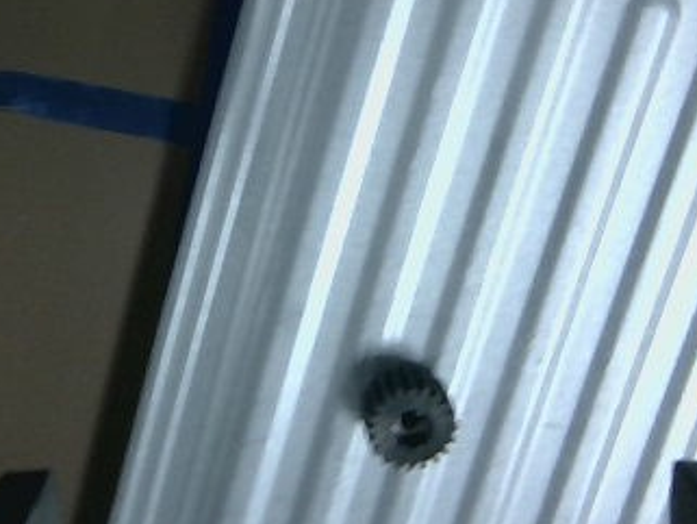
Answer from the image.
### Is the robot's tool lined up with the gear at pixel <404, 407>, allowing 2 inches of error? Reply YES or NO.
YES.

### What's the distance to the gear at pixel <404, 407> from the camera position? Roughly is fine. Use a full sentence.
Relative to the camera, the gear at pixel <404, 407> sits at a depth of 9 inches.

